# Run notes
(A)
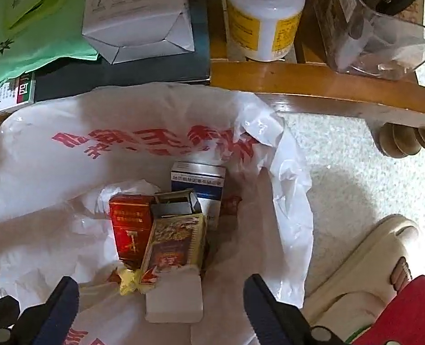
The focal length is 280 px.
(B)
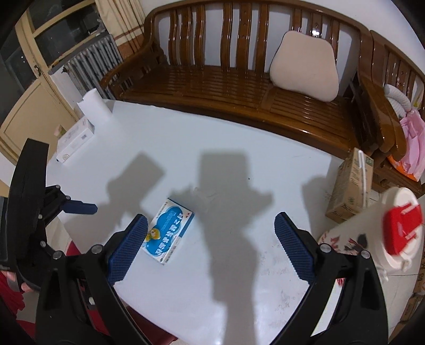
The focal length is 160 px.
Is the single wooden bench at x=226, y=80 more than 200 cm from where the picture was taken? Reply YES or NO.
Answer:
NO.
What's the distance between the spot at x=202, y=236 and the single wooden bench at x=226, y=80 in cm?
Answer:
Roughly 94.7 cm in a straight line.
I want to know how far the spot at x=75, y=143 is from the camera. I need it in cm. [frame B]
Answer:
It's about 43.5 cm away.
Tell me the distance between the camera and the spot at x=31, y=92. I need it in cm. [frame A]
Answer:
About 19.7 cm from the camera.
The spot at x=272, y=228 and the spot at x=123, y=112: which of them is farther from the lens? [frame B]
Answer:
The spot at x=123, y=112 is the more distant one.
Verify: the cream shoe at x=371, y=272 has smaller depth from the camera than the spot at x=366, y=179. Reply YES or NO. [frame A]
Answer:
YES.
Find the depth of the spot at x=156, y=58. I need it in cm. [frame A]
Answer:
Roughly 19.0 cm from the viewpoint.
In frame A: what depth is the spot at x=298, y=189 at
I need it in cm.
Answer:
14.1 cm from the camera.
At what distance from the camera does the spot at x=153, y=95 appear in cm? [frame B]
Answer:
The spot at x=153, y=95 sits about 92.8 cm away.
